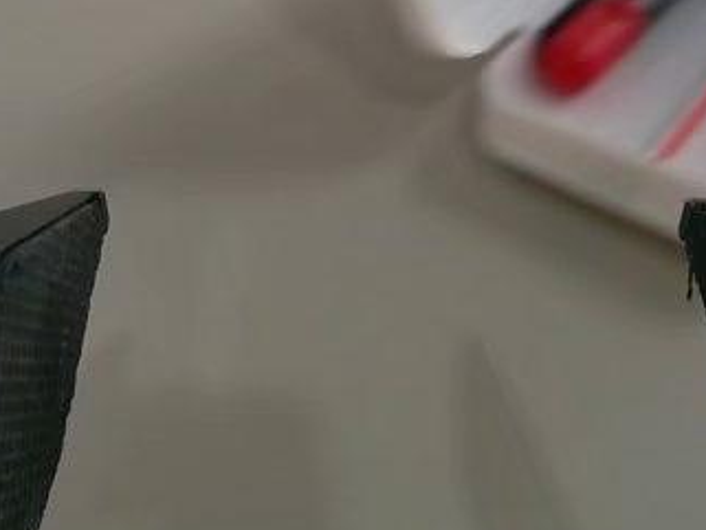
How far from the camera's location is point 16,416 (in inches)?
2.97

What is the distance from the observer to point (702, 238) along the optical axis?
0.325 feet

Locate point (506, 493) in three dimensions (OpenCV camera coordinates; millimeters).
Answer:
(28, 42, 166)

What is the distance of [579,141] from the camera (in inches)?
8.24

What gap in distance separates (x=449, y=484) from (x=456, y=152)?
0.101m

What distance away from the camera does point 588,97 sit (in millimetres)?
243

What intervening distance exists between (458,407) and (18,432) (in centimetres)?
11.7

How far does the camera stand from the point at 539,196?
224 mm

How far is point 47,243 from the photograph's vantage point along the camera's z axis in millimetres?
83

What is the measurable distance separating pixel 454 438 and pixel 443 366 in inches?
0.69

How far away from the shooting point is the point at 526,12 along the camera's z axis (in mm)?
241

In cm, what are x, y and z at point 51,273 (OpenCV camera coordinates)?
(-3.0, 0.1, 8.5)

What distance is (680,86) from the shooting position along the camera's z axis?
24.4 centimetres

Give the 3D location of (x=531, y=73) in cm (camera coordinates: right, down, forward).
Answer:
(5.0, -5.4, 24.0)

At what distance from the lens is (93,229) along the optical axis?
100 mm
